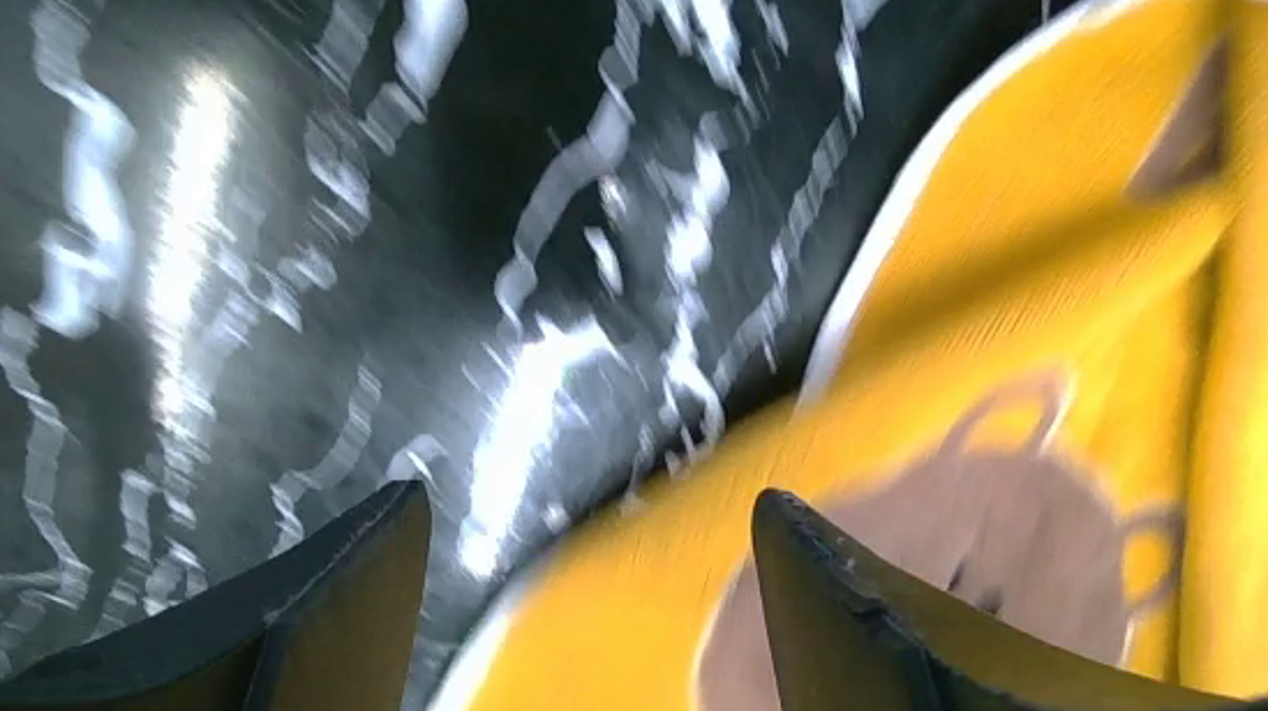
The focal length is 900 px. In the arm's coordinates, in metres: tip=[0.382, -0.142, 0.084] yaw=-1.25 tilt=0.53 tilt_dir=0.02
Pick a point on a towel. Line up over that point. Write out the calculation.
Towel: pixel (1068, 412)
Spot straight below the gripper: (541, 372)
Offset right in the image ≈ 0.141 m
Offset up in the image ≈ -0.016 m
Image right, in the arm's axes = (cos(yaw), sin(yaw)) = (cos(-1.25), sin(-1.25)) = (0.315, -0.949)
Image up, in the arm's axes = (-sin(yaw), cos(yaw)) = (0.949, 0.315)
Move = offset right * image right + offset up * image up = 0.141 * (0.315, -0.949) + (-0.016) * (0.949, 0.315) = (0.029, -0.139) m
Target = tip + move = (0.382, -0.142) + (0.029, -0.139) = (0.411, -0.281) m
Length of the move = sqrt(0.029^2 + (-0.139)^2) = 0.142 m
Lined up already (within 0.02 m)? 0.142 >= 0.02, so no
